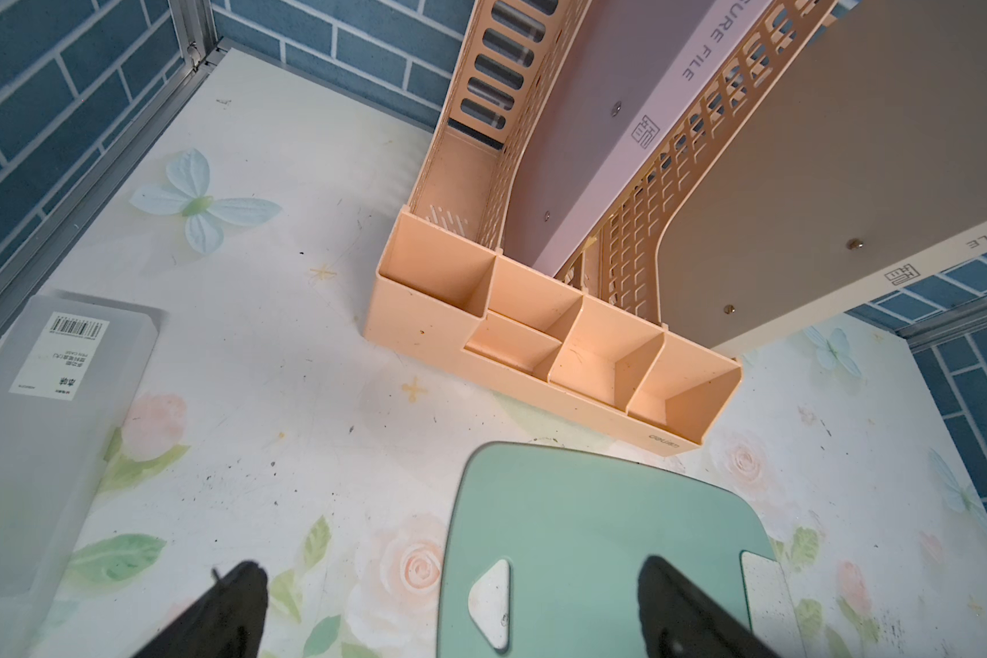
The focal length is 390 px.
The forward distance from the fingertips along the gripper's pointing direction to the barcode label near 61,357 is 6 in.
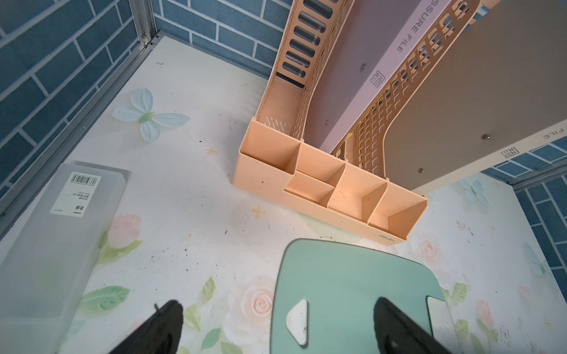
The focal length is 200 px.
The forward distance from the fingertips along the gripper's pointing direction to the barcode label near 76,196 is 6 in.
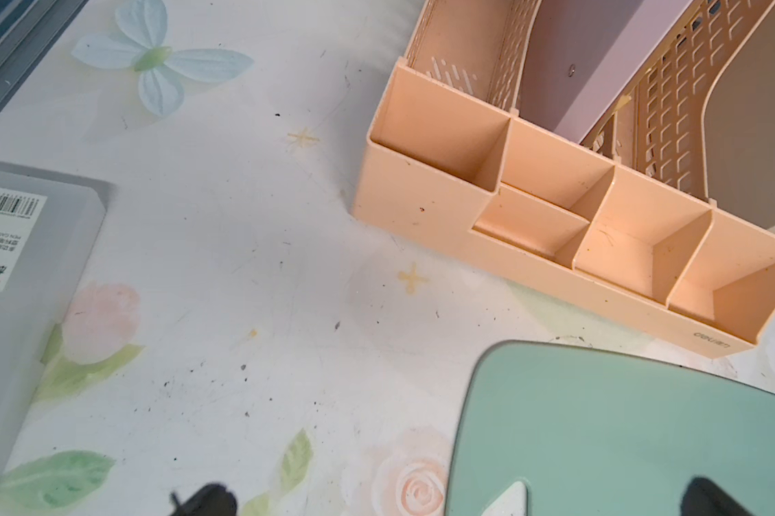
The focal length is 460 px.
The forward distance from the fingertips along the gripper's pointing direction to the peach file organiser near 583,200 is 10 in.
